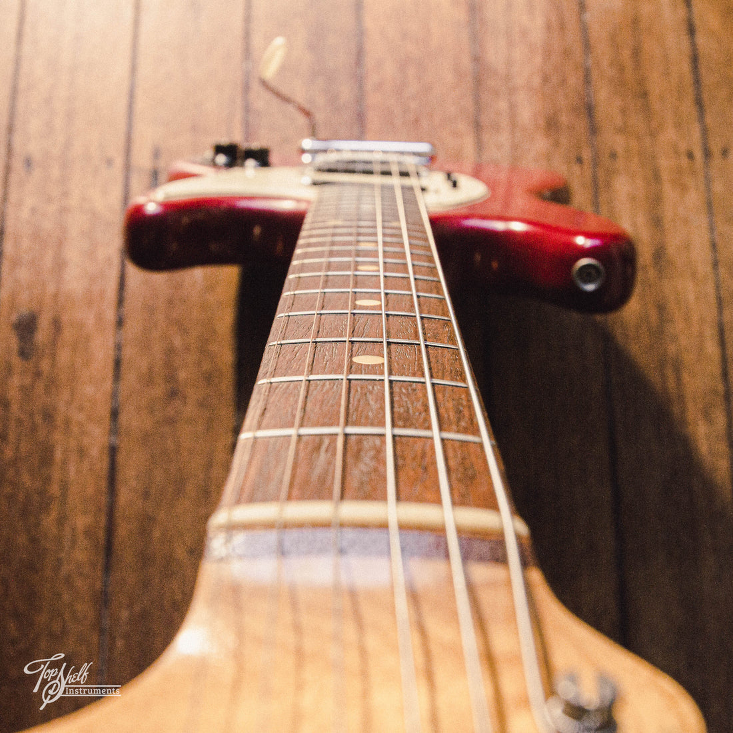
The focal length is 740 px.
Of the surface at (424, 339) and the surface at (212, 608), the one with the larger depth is the surface at (424, 339).
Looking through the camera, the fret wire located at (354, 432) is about 13 centimeters away.
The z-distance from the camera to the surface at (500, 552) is 12 centimeters.
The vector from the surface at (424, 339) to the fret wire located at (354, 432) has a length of 3 centimeters.
